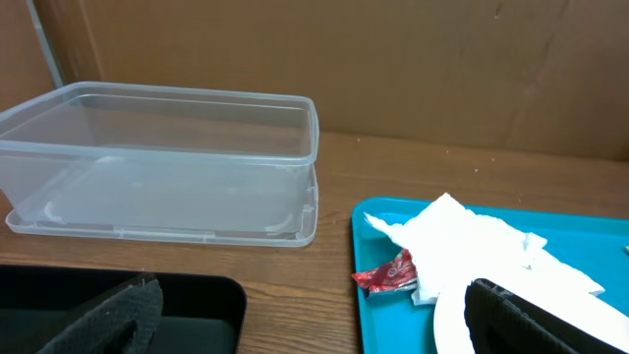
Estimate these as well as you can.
The teal tray seen at [588, 240] vs the white napkin seen at [459, 242], closer to tool tip?
[a] the teal tray [b] the white napkin
b
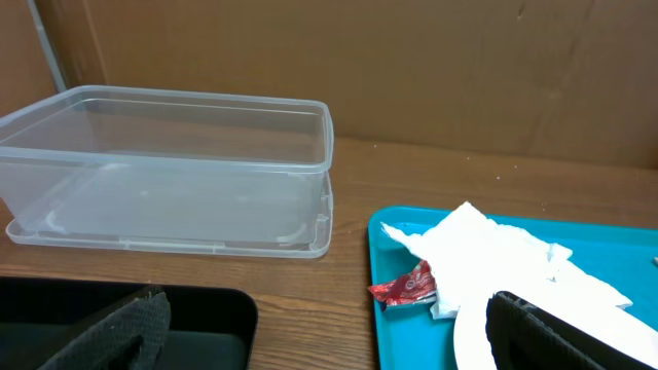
The teal tray seen at [615, 251] vs the white napkin seen at [483, 255], closer to tool tip?
[a] the teal tray [b] the white napkin
b
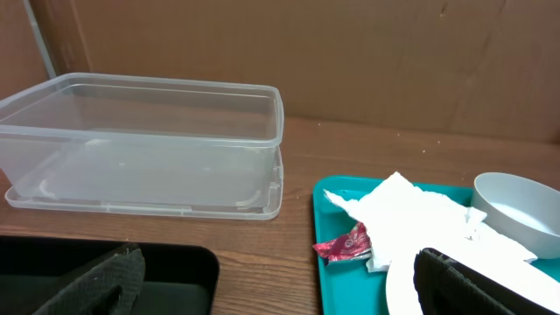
The white napkin seen at [409, 217] vs the teal tray seen at [353, 288], closer to tool tip?
[a] the teal tray [b] the white napkin
a
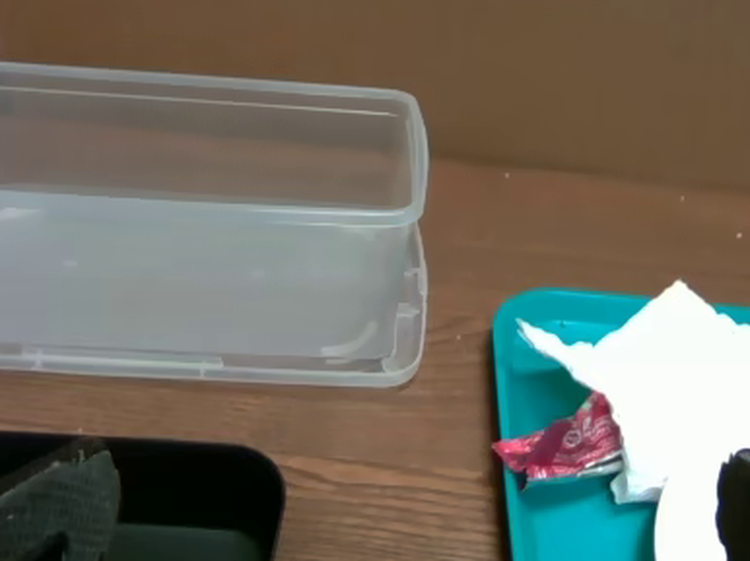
The teal tray seen at [581, 538] vs the white napkin seen at [702, 377], closer to tool tip?
[a] the white napkin [b] the teal tray
b
